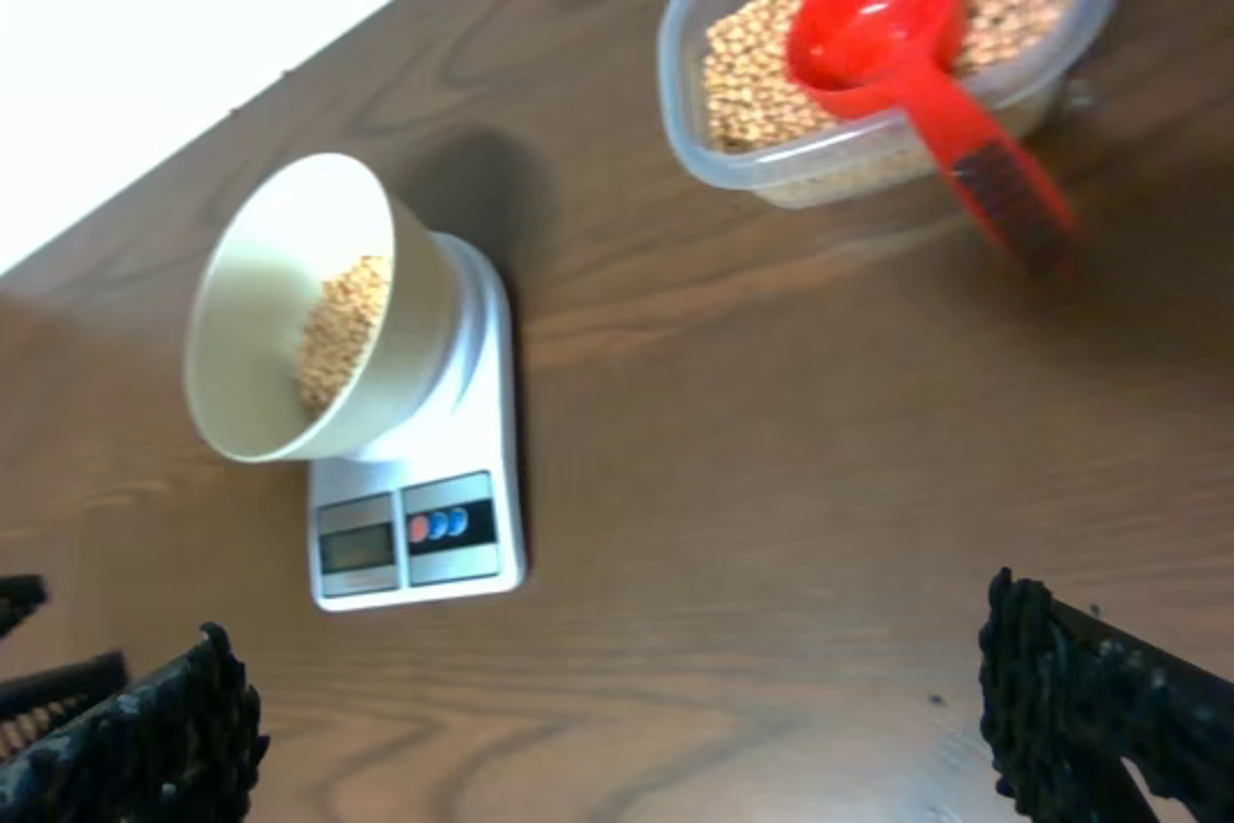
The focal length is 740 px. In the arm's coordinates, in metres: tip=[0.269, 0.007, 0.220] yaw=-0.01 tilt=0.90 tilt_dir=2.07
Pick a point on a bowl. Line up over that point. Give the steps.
Bowl: pixel (289, 309)
Spot straight below the gripper: (908, 665)
Gap right in the image: about -0.322 m
Gap up in the image: about 0.203 m
Image right, in the arm's axes = (cos(yaw), sin(yaw)) = (cos(-0.01), sin(-0.01)) = (1.000, -0.010)
Image up, in the arm's axes = (-sin(yaw), cos(yaw)) = (0.010, 1.000)
Move = gap right * image right + gap up * image up = -0.322 * (1.000, -0.010) + 0.203 * (0.010, 1.000) = (-0.320, 0.206) m
Target = tip + move = (0.269, 0.007) + (-0.320, 0.206) = (-0.051, 0.213) m
Distance to move = sqrt((-0.320)^2 + 0.206^2) = 0.381 m
Lined up already (within 0.02 m)? 0.381 >= 0.02, so no
